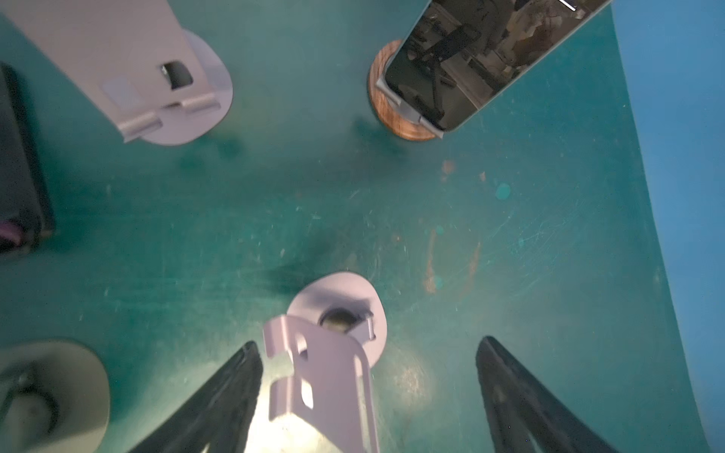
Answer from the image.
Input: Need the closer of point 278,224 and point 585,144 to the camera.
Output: It looks like point 278,224 is nearer.
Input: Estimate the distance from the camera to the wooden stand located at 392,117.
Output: Around 0.230 m.
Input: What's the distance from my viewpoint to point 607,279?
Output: The camera is 0.298 m from point 607,279.
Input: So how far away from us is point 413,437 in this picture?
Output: Its depth is about 0.221 m.
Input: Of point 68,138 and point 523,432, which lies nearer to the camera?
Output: Point 523,432, by the look of it.
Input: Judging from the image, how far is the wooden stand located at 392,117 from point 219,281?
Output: They're about 0.190 m apart.
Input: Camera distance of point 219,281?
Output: 0.191 m from the camera.
